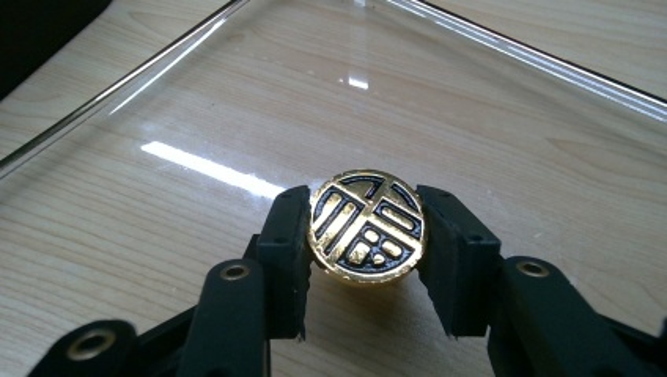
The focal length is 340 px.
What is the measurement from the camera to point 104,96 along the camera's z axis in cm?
15.6

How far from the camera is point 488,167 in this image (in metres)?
0.144

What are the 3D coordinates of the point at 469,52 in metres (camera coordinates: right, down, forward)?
(0.071, -0.070, 0.176)

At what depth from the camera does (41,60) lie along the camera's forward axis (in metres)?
0.162

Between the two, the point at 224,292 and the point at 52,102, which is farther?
the point at 52,102

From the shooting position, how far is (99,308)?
11.4cm

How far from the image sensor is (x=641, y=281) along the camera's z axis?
4.86 inches

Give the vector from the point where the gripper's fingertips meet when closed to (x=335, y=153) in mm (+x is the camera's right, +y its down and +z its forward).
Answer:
(-8, -21, 33)

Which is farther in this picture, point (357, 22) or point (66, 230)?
point (357, 22)

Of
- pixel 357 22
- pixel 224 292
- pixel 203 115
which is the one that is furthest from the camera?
pixel 357 22

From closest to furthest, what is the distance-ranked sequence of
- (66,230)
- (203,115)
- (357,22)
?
(66,230)
(203,115)
(357,22)

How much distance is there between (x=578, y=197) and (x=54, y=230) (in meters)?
0.204

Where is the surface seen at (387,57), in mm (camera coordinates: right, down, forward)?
(28, -66, 172)

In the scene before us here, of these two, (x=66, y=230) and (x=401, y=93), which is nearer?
(x=66, y=230)

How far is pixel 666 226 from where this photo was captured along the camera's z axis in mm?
134

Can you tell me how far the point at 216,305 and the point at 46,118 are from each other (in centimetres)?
14.9

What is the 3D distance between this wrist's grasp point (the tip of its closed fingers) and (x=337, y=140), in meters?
0.045

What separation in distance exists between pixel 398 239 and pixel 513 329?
1.18 inches

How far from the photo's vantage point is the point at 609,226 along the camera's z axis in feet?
0.437

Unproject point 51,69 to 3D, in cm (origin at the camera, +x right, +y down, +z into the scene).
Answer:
(-13.5, -5.7, 16.2)

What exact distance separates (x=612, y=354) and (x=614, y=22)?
22.0 cm

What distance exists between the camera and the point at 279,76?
16.4 cm

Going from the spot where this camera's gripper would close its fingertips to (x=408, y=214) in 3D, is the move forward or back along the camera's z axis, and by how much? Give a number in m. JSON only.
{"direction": "back", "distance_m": 0.026}

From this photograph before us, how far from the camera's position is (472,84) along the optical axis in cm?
16.6

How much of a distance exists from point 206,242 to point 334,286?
4.9 cm

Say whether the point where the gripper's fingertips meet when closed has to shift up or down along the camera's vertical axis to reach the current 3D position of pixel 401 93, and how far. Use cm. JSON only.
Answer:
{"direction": "up", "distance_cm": 5.1}

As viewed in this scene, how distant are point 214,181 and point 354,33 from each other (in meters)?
0.107
